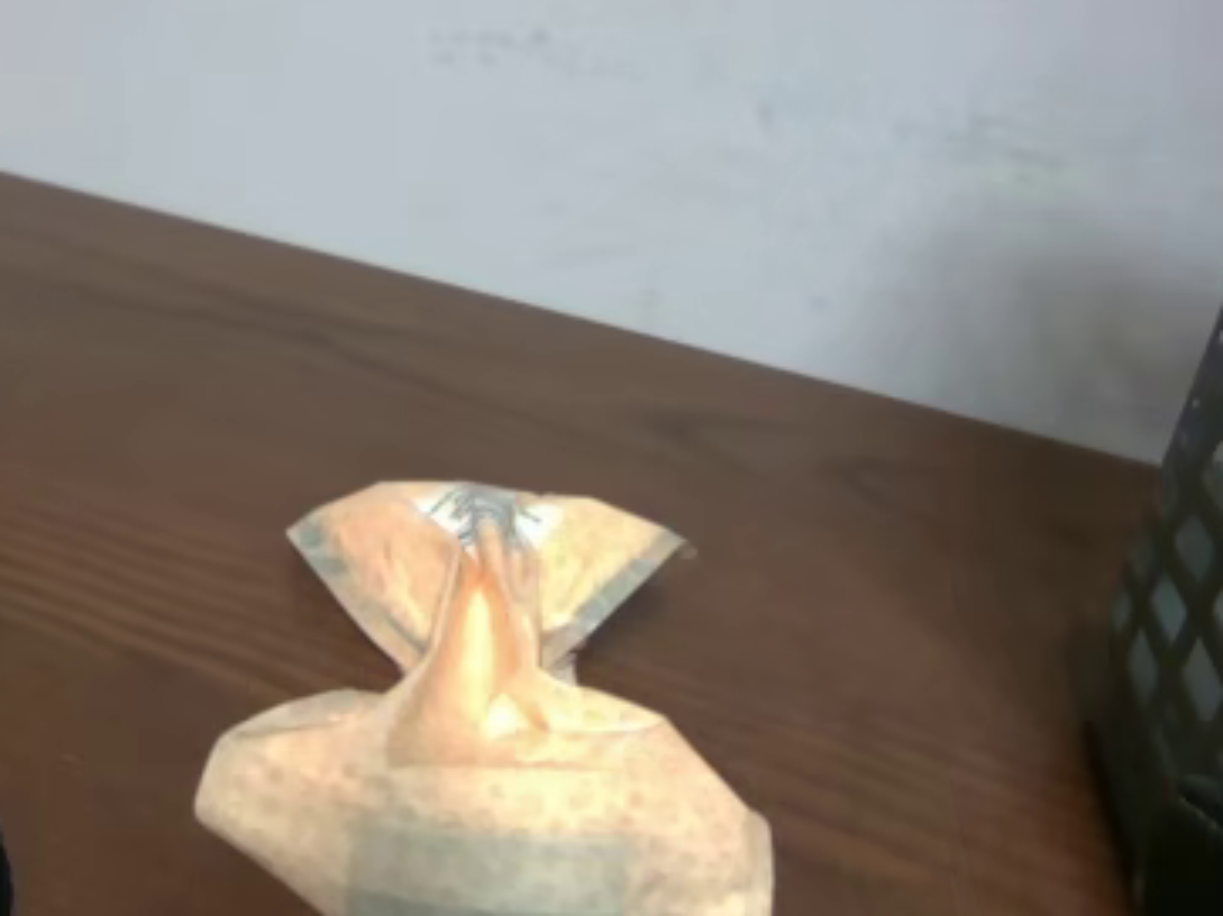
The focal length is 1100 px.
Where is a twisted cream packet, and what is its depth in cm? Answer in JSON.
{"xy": [483, 806], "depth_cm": 26.2}
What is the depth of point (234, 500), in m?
0.42
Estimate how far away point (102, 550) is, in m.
0.38
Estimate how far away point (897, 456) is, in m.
0.54
